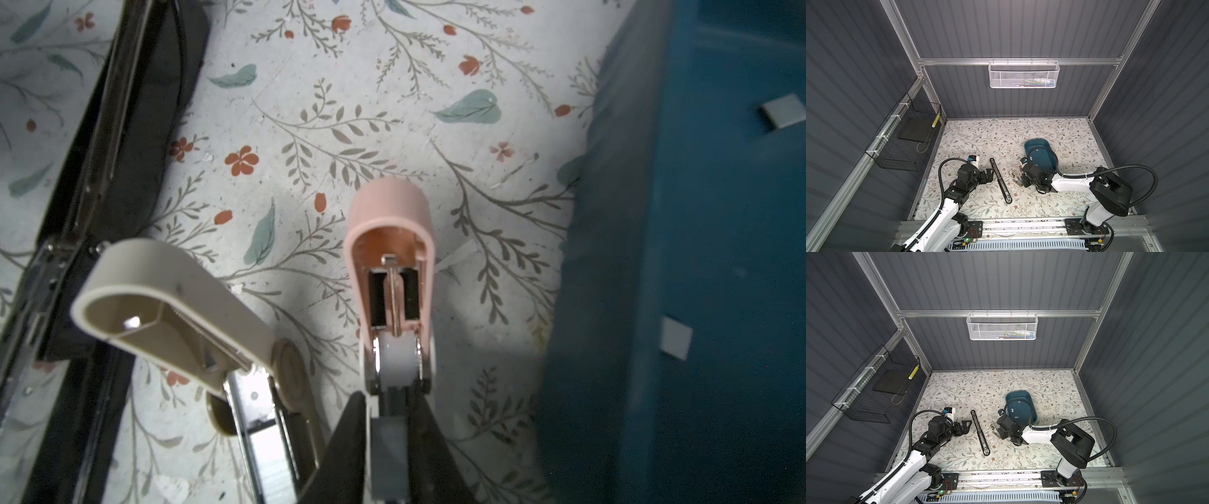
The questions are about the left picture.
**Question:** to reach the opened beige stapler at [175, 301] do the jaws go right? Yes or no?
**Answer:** no

